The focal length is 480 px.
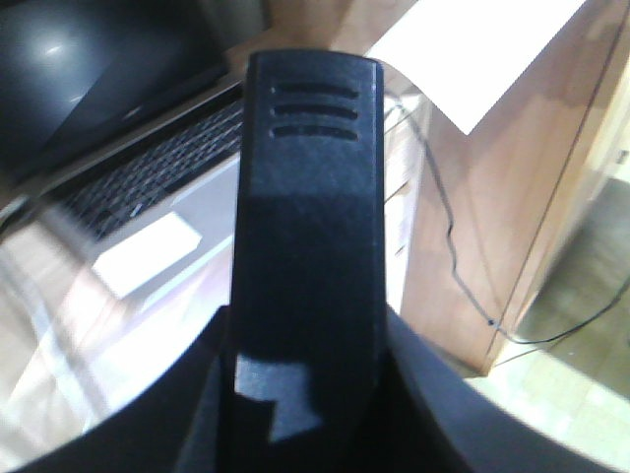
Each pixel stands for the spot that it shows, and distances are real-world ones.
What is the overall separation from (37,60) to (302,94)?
1.719 feet

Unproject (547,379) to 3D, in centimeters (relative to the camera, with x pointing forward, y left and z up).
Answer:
(116.9, -59.2, -39.5)

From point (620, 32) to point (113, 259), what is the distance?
0.620 m

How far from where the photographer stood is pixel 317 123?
0.106m

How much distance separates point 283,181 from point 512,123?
28.67 inches

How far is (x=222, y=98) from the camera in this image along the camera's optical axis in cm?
65.0

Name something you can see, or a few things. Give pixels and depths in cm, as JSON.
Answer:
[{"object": "half-hidden stapler", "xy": [310, 237], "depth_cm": 9.6}]

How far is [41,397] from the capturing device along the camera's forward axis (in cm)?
41.2

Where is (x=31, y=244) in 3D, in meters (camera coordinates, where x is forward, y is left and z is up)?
(0.495, 0.273, -0.030)

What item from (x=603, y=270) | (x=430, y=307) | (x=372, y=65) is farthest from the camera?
(x=603, y=270)

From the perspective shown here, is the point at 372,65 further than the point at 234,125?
No

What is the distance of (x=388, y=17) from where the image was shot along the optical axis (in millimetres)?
635

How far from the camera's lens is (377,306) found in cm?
9.4

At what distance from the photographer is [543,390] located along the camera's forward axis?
115.3cm

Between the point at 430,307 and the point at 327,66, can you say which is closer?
the point at 327,66

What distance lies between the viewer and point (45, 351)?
40.8cm

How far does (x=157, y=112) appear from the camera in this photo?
2.065 feet

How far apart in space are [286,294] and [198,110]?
58.0 cm
